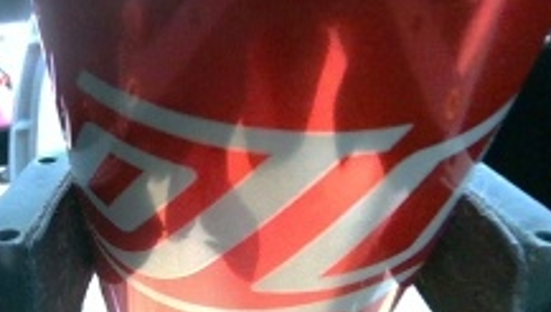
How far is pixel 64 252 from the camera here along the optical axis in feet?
0.26

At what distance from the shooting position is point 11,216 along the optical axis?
72 millimetres

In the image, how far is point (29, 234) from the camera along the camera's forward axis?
68 millimetres

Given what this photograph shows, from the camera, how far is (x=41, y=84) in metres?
0.27

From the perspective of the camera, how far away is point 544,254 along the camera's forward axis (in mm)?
74

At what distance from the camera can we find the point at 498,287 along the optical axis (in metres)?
0.08

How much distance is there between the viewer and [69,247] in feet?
0.27
